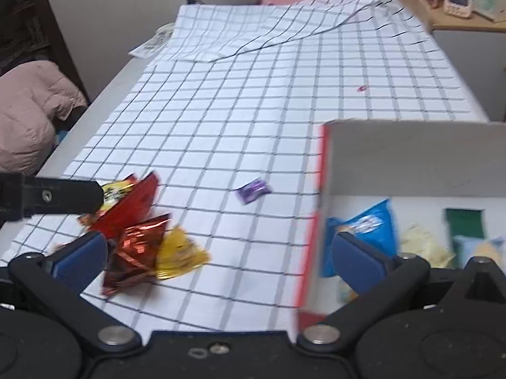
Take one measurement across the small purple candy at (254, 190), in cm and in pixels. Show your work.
Physical span ≈ 4.4 cm
Edges: (237, 199), (268, 183)
Span in the image = √((268 - 237)² + (199 - 183)²) = 35 px
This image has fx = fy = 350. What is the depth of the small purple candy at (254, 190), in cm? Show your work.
Depth = focal length · physical span / span in the image = 350 · 4.4 / 35 = 44.0 cm
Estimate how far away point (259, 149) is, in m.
0.518
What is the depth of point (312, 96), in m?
0.598
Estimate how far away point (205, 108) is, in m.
0.641
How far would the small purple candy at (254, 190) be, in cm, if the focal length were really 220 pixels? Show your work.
Depth = focal length · physical span / span in the image = 220 · 4.4 / 35 = 27.7 cm
